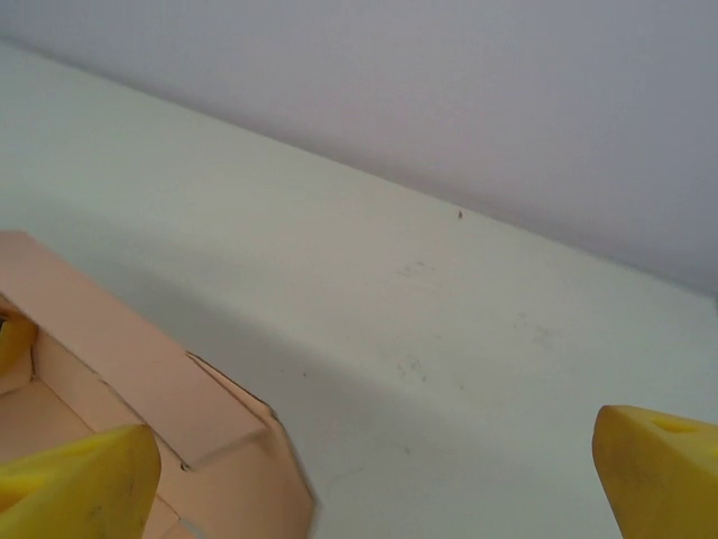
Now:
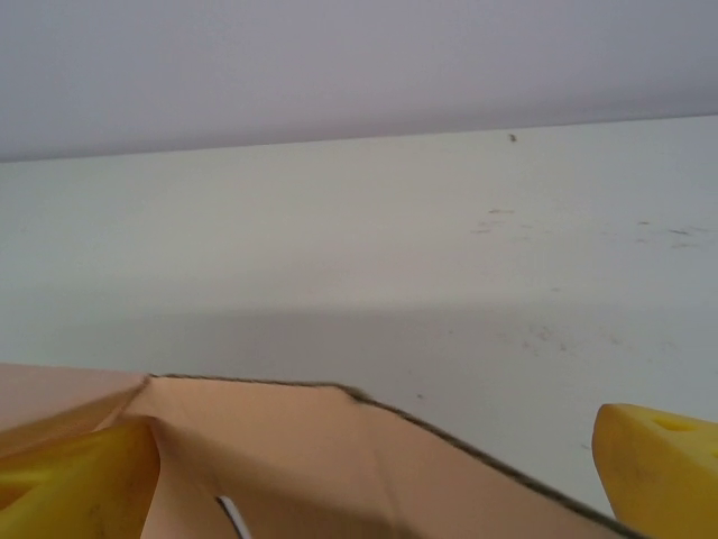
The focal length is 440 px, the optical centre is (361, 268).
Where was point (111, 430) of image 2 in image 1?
on the gripper
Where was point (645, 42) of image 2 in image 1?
[570, 185]
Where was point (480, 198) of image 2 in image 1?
[414, 250]
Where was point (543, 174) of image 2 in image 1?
[468, 251]
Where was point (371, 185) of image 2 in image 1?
[335, 206]
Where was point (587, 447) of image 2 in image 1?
[409, 451]
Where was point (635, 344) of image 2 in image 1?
[476, 394]
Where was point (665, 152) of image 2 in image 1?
[561, 271]
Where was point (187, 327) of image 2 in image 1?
[140, 257]
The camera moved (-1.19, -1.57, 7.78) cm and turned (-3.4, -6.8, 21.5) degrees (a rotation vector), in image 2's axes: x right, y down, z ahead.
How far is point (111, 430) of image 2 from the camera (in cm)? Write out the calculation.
In image 1: it moves with the camera, so can't triangulate
Depth ≈ 8.6 cm
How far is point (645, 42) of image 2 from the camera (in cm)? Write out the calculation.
In image 1: (570, 185)
Lens distortion: small
With the camera's turn undone = (570, 185) rotated by (3.4, 6.8, -21.5) degrees = (586, 65)
Disparity in x = 586 - 645 = -59 px
Pixels from centre = 586 - 361 = 225 px
Depth = (focal length · move right - pixels from centre · move ahead) / disparity = (440 · (-1.19) - 225 · 7.78) / (-59) = (-523.6 - 1750.5) / (-59) = -2274.1 / (-59) = 38.5 cm
